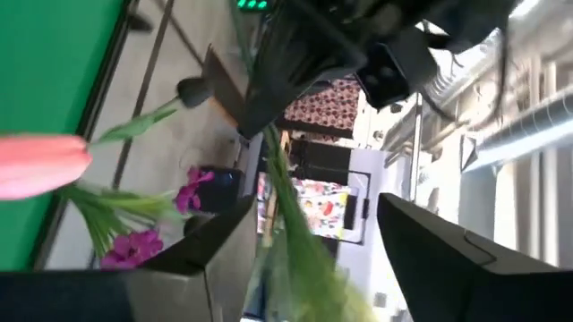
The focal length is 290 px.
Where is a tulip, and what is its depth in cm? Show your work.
Pixel: (45, 160)
Opposite edges: (46, 136), (46, 191)
Apparent span = 191 - 136 = 55 px
Physical span ≈ 2.8 cm
Depth = focal length × physical span / apparent span = 290 × 2.8 / 55 = 14.8 cm
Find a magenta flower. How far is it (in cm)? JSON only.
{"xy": [138, 246], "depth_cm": 31.2}
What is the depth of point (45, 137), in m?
0.146
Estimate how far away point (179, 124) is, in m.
2.605
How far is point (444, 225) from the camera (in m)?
0.075
